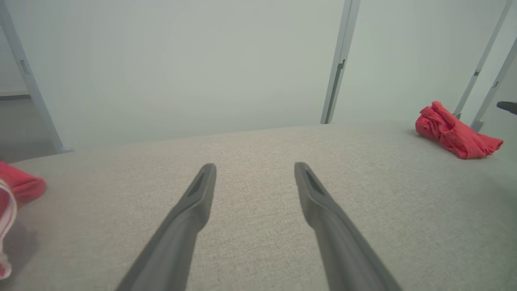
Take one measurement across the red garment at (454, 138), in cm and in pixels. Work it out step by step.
Actual size ≈ 6.1 cm
Edge pixels: (448, 149), (464, 123)
Size in pixels = √((464 − 448)² + (149 − 123)²) = 31 px
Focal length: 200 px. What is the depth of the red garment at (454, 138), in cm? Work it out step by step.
Depth = focal length × actual size / size in pixels = 200 × 6.1 / 31 = 39.4 cm
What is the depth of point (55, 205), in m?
0.228
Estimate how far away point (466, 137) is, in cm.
37.8
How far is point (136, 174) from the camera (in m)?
0.285
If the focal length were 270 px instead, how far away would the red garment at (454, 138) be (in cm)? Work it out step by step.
Depth = focal length × actual size / size in pixels = 270 × 6.1 / 31 = 53.1 cm
